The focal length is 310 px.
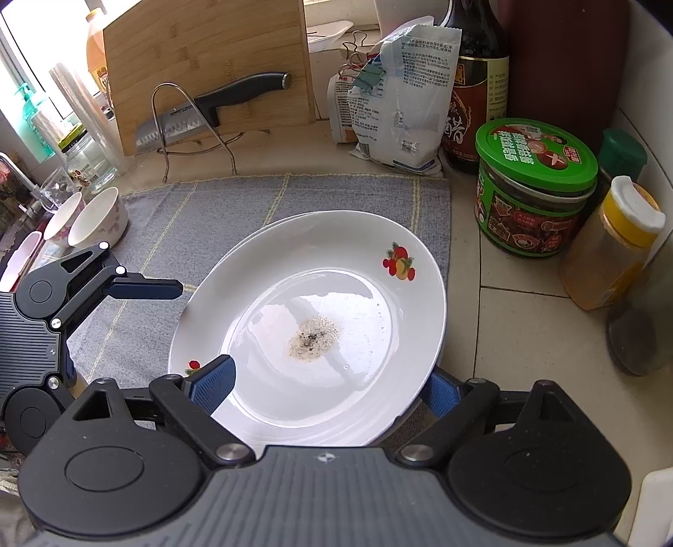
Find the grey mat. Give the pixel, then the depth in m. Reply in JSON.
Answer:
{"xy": [219, 211], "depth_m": 0.341}

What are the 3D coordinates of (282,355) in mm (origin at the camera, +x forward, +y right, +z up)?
(175, -24, -38)

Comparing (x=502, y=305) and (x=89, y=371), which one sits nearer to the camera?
(x=502, y=305)

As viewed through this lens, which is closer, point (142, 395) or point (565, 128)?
point (142, 395)

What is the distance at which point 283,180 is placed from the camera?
338 mm

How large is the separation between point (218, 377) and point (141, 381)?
0.627 feet

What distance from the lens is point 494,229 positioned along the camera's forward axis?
22.1 centimetres

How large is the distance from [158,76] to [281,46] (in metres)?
0.20

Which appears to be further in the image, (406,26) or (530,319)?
(406,26)

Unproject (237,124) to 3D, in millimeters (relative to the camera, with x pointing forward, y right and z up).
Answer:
(328, -105, 197)

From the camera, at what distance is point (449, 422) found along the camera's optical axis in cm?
6.8

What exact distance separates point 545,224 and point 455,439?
0.19 m

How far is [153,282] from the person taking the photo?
7.60 inches

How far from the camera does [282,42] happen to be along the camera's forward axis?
0.823 feet

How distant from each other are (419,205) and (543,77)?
6.82 inches

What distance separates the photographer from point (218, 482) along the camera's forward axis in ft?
0.15

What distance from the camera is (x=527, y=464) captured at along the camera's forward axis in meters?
0.04

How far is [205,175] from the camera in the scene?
1.298 ft
